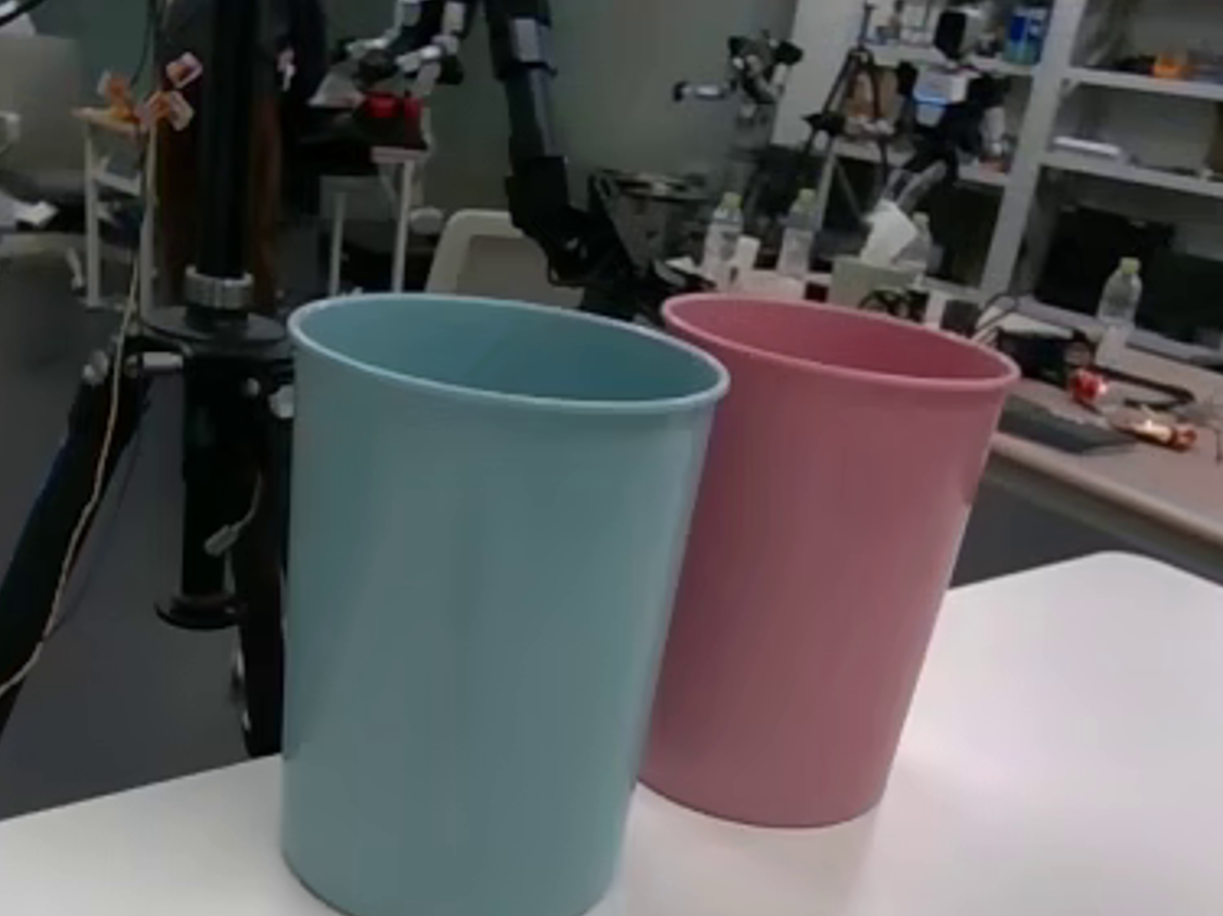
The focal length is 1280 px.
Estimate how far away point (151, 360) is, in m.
0.826
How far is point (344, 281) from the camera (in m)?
6.030
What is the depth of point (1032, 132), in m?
7.068
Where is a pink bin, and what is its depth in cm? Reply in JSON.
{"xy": [836, 497], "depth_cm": 53.8}
